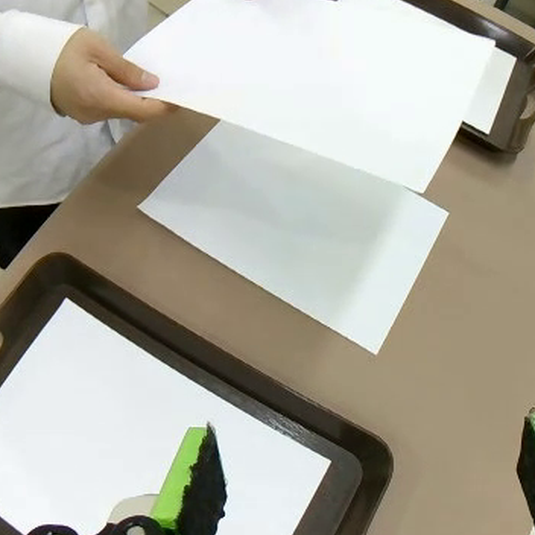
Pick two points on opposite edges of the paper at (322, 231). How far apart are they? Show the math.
True size ≈ 29.3 cm
Endpoints: (190, 154), (413, 284)
Size in pixels = √((413 - 190)² + (284 - 154)²) = 258 px
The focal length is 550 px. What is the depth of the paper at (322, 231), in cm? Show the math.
Distance from the camera = focal length · true size / size in pixels = 550 · 29.3 / 258 = 62.5 cm
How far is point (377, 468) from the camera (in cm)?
47.4
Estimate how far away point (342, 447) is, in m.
0.489
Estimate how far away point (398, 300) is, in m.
0.585
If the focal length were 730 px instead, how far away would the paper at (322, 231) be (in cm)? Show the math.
Distance from the camera = focal length · true size / size in pixels = 730 · 29.3 / 258 = 82.9 cm
